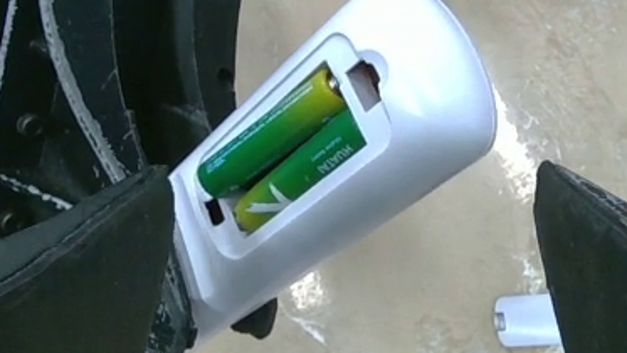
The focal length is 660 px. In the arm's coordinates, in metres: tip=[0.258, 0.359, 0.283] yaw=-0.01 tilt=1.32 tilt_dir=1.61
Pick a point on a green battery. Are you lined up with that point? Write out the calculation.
Green battery: at (338, 140)
Where the gripper would land if lowered straight down: (351, 178)
Error right in the picture ≈ -0.001 m
Error up in the picture ≈ 0.006 m
Picture right, in the arm's axes = (cos(yaw), sin(yaw)) = (cos(-0.01), sin(-0.01)) = (1.000, -0.010)
Picture up, in the arm's axes = (-sin(yaw), cos(yaw)) = (0.010, 1.000)
Move = error right × picture right + error up × picture up = -0.001 × (1.000, -0.010) + 0.006 × (0.010, 1.000) = (-0.001, 0.006) m
New position = tip + move = (0.258, 0.359) + (-0.001, 0.006) = (0.257, 0.365) m
Distance to move = √((-0.001)² + 0.006²) = 0.006 m
Lined up (within 0.02 m)? 0.006 < 0.02, so yes
